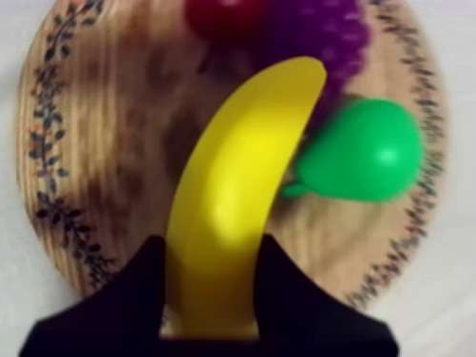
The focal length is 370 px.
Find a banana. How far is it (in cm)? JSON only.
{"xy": [241, 190], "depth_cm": 11.5}
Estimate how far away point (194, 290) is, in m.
0.117
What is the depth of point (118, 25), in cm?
20.2
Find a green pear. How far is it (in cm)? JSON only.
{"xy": [364, 152], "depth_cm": 19.0}
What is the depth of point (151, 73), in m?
0.213
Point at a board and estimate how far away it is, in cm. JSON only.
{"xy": [85, 142], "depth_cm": 20.6}
